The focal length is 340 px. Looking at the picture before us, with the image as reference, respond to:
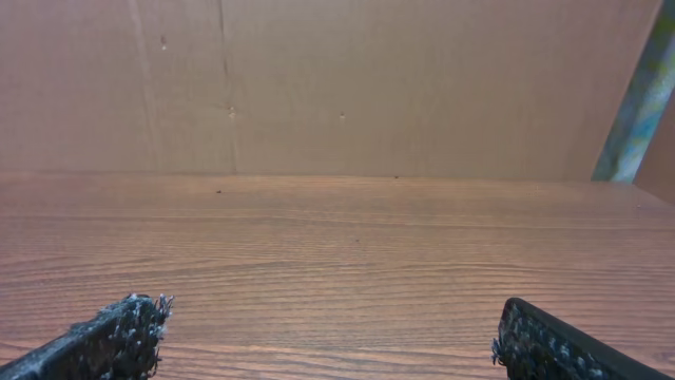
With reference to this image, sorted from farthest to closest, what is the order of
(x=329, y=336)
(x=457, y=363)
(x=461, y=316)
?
(x=461, y=316), (x=329, y=336), (x=457, y=363)

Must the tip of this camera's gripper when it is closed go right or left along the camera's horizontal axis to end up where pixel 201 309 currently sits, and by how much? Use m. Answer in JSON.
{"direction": "left", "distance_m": 0.131}

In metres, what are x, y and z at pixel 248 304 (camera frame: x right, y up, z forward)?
(-0.087, -0.117, 0.344)

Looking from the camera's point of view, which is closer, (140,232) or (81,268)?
(81,268)

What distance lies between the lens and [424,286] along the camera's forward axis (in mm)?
370

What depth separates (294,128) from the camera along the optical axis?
1.980 ft

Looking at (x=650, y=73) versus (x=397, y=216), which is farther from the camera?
(x=650, y=73)

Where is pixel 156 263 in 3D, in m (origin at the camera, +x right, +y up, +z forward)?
(-0.210, -0.089, 0.401)

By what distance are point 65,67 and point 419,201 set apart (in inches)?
24.73

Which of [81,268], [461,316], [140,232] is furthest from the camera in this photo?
[140,232]

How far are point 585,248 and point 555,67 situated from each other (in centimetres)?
29.8

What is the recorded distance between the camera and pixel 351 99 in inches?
22.84

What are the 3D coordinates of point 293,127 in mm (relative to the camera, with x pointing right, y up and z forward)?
(-72, 107, 603)

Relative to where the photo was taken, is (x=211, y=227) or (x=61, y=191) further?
(x=61, y=191)

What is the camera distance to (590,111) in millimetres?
577

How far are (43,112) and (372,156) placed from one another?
0.59 metres

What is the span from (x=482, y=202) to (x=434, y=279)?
0.730ft

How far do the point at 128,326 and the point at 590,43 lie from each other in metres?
0.69

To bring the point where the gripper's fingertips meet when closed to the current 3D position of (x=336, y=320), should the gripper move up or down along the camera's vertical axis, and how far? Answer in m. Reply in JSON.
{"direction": "down", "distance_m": 0.091}

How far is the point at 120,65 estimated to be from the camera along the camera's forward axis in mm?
567

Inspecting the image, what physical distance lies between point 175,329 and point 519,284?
14.01 inches

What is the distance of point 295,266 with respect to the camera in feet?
1.31

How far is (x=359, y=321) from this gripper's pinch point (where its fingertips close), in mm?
251

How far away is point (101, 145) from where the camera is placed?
2.042 ft

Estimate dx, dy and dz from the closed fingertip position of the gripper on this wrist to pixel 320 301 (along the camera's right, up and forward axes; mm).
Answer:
(-14, -81, 255)

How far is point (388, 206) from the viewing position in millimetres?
533

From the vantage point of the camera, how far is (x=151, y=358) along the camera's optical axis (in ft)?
0.30
